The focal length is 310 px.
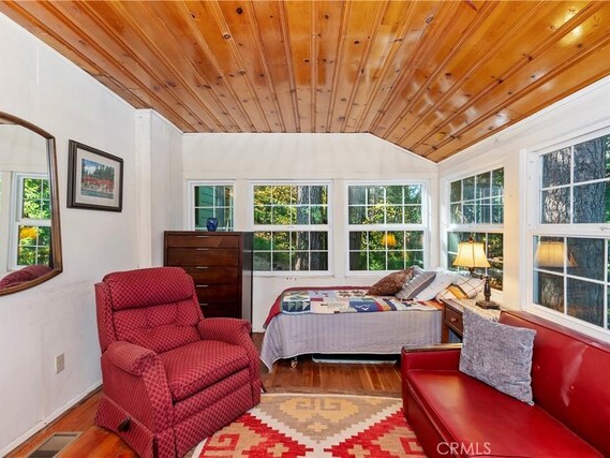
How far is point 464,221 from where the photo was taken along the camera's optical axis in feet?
10.8

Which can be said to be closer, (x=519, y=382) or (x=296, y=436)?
(x=519, y=382)

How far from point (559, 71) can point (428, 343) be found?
2182 mm

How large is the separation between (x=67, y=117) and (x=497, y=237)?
11.4ft

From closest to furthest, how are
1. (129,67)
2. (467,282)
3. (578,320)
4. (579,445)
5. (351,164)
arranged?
(579,445)
(578,320)
(129,67)
(467,282)
(351,164)

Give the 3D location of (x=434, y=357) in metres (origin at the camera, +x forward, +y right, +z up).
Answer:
(1.86, 0.80, -0.79)

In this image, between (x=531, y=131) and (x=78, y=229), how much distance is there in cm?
334

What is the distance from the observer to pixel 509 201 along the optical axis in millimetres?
2423

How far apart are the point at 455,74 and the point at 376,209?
2072 millimetres

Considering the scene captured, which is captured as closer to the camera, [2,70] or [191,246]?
[2,70]

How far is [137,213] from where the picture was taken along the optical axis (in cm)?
304

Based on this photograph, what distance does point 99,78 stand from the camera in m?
2.44

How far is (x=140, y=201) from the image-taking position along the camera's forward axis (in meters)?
3.07

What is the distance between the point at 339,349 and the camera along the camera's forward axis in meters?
2.76

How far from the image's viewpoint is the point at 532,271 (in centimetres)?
223

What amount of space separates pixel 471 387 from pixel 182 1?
8.05 ft

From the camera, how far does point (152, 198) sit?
3.11 metres

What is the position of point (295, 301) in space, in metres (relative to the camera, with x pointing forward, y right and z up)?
(2.98, -0.09, -0.70)

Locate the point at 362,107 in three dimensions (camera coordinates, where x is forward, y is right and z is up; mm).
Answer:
(2930, 556, 1152)

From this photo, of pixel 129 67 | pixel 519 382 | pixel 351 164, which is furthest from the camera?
pixel 351 164

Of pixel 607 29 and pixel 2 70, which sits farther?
pixel 2 70

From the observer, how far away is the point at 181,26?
1744 millimetres

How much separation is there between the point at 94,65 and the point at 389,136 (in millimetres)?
2806
